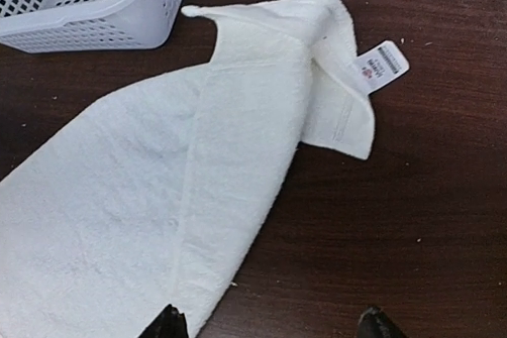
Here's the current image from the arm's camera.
- After the gripper moves 46 cm in its pointing direction, are the fingertips short of the point level with the white basket at <27, 2>? (Y/N)
- N.
- As seen in the frame, on which horizontal side of the fingertips is the white basket at <27, 2>?
- Left.
- I need the gripper to get away from the white basket at <27, 2>. In the image, should it go down or up?
- Down.
